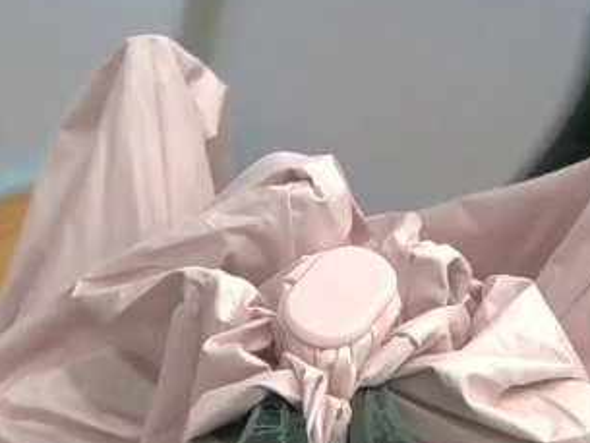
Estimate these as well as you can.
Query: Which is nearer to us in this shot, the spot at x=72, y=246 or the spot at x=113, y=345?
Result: The spot at x=113, y=345.
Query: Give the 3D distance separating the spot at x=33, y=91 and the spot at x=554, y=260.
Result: 764 millimeters.
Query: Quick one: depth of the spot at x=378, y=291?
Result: 134 millimeters.
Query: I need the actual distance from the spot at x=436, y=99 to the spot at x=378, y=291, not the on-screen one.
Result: 753 millimeters.
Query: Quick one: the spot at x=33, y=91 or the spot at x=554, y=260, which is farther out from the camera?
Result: The spot at x=33, y=91.
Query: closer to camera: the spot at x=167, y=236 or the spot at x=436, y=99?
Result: The spot at x=167, y=236.
